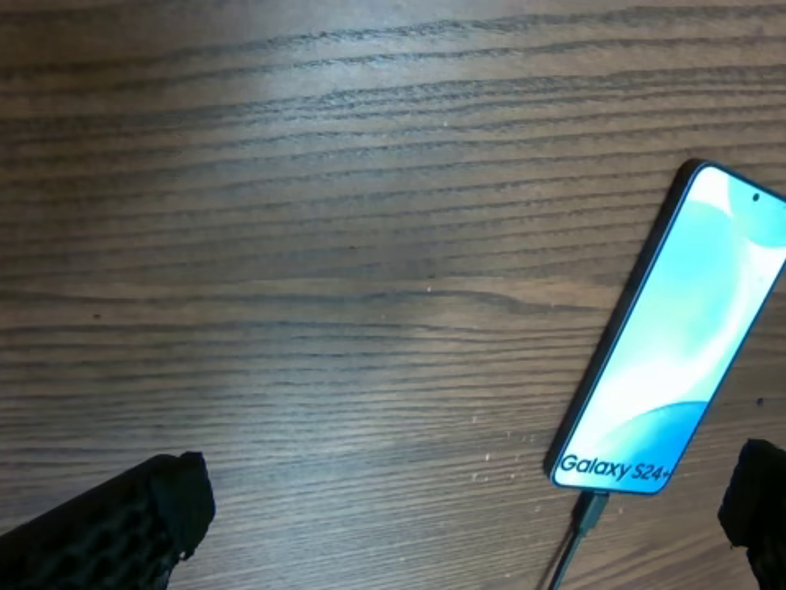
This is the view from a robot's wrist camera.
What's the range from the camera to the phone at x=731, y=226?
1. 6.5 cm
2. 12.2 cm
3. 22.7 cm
3
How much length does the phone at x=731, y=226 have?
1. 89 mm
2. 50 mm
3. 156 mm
3
